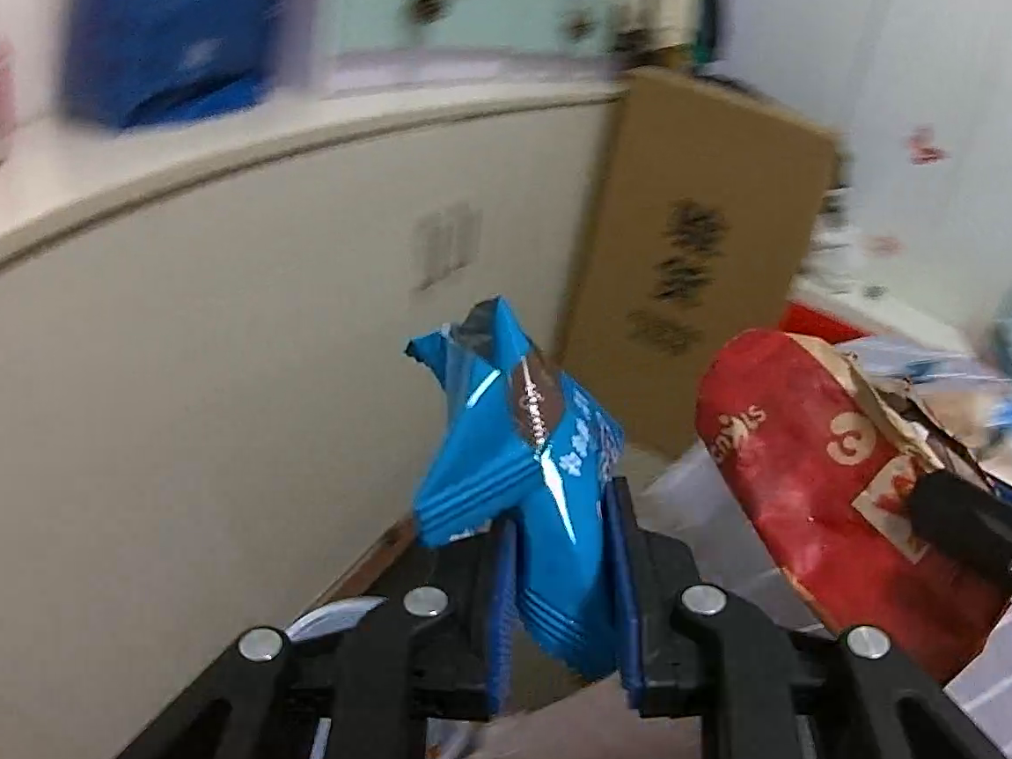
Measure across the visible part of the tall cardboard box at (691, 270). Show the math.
True span: about 43.6 cm
Endpoints: (588, 234), (784, 303)
Apparent span = sqrt((784 - 588)^2 + (303 - 234)^2) = 208 px
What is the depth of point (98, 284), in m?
0.287
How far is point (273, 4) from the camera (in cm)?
45.3
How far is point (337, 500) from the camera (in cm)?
72.9
